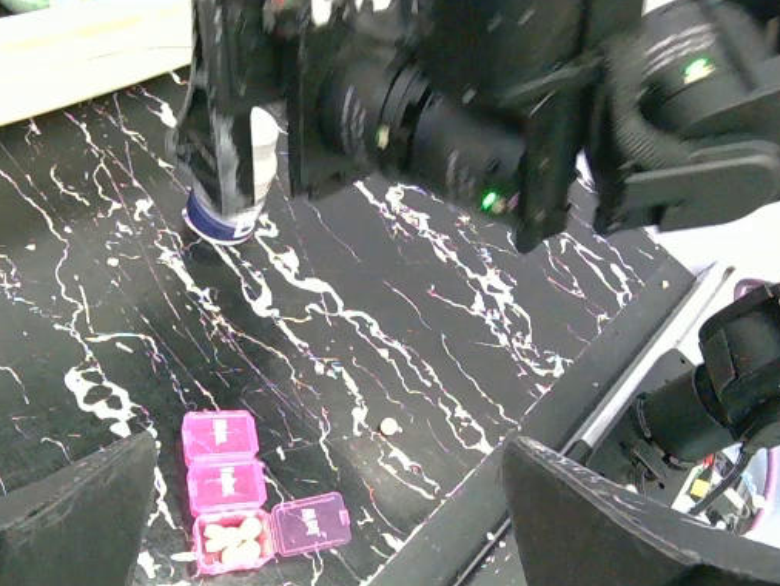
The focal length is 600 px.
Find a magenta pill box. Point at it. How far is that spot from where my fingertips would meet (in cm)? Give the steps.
Where the fingertips would meet: pixel (327, 450), depth: about 14.9 cm
Magenta pill box: pixel (215, 435), depth: about 32.9 cm
Ahead = object depth - fingertip depth = 32.9 - 14.9 = 18.0 cm
Right of the fingertips: about -6.4 cm
Down from the fingertips: about 1.5 cm
Total distance = sqrt(ahead^2 + right^2 + down^2) = sqrt(18.0^2 + (-6.4)^2 + 1.5^2) = 19.2 cm
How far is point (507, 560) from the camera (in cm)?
38.1
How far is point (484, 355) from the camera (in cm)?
46.6
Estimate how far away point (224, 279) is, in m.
0.41
